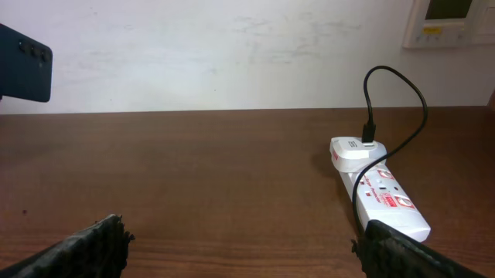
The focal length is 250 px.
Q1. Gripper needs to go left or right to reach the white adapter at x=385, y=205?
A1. Right

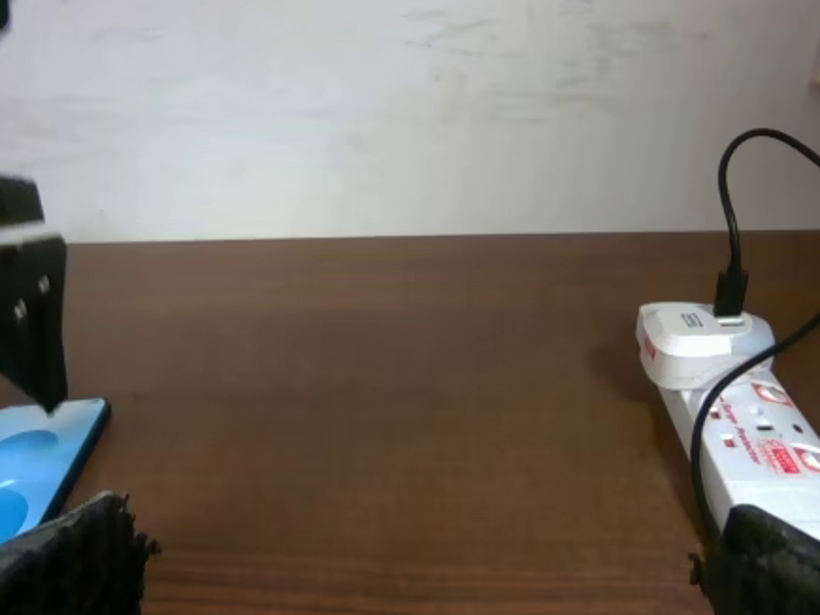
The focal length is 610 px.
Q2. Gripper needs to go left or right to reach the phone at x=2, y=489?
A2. Left

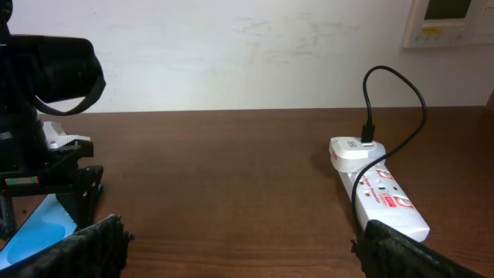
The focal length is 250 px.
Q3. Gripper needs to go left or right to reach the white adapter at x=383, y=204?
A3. Right

